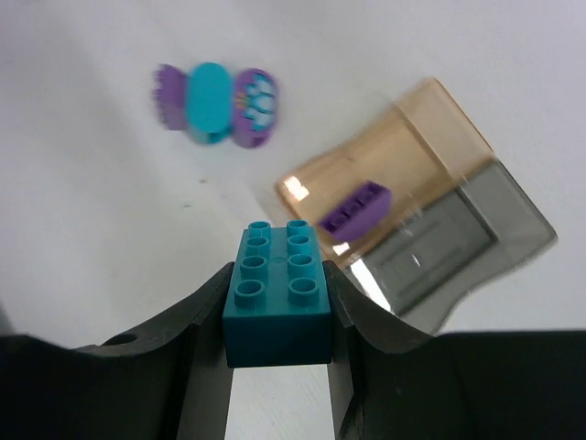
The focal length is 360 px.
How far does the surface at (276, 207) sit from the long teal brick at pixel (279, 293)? about 22.5 centimeters
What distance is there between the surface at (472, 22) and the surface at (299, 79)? about 19.0 centimeters
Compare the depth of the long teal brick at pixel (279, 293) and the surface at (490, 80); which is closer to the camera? the long teal brick at pixel (279, 293)
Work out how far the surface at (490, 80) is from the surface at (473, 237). about 16.2 centimeters
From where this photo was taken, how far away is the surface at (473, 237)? about 33.9 centimeters
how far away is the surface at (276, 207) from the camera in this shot about 33.6 centimeters
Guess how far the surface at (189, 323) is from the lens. about 8.5 centimeters
